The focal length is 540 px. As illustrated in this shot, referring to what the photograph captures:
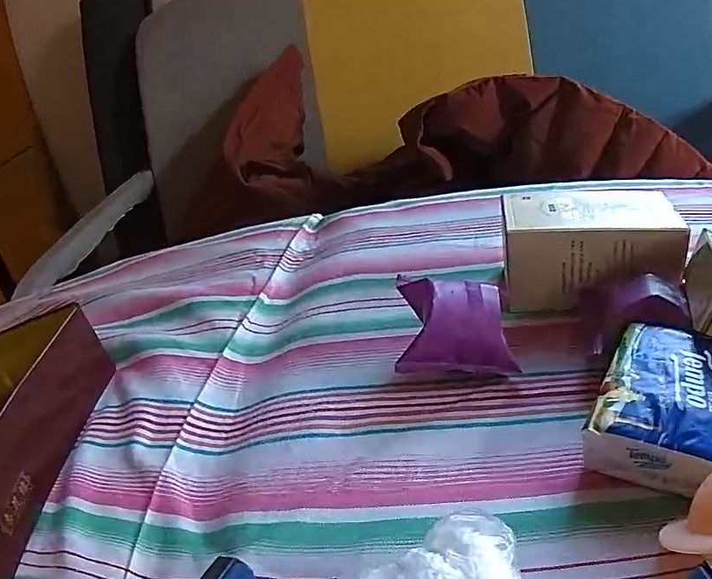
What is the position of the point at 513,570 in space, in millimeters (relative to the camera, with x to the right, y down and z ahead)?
(40, 73, 122)

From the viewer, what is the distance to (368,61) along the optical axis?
2.915ft

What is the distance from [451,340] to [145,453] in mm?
163

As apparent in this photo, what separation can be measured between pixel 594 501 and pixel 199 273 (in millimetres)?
349

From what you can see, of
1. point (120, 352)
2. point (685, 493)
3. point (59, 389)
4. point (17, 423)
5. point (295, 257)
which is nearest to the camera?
point (685, 493)

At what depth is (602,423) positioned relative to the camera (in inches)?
6.58

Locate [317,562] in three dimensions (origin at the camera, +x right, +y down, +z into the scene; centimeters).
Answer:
(-1.7, 9.5, 17.2)

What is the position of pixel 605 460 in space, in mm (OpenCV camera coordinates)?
(88, 59, 168)

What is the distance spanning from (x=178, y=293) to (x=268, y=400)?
0.173m

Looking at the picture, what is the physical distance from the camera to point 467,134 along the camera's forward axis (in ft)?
1.887

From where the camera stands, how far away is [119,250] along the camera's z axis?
1.141 metres

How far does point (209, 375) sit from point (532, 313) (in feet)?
0.593

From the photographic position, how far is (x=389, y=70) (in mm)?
886

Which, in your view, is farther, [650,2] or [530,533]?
[650,2]

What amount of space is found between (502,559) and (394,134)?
0.875 meters

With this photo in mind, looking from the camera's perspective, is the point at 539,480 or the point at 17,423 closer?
the point at 539,480

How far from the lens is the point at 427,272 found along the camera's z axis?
334mm

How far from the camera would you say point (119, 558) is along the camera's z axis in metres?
0.197

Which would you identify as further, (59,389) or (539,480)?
(59,389)

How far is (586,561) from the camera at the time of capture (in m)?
0.145

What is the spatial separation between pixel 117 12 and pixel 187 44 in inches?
11.03

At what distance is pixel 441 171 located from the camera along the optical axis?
1.958 feet

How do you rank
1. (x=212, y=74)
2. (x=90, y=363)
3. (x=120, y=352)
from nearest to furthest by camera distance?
1. (x=90, y=363)
2. (x=120, y=352)
3. (x=212, y=74)
